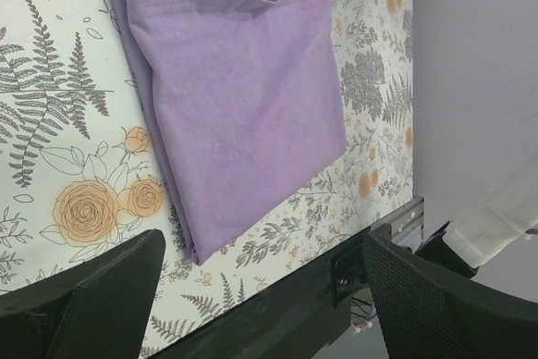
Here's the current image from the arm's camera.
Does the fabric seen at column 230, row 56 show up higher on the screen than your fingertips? Yes
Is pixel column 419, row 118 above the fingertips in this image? Yes
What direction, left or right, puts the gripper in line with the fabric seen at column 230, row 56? Left
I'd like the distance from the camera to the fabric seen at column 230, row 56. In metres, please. About 0.288 meters
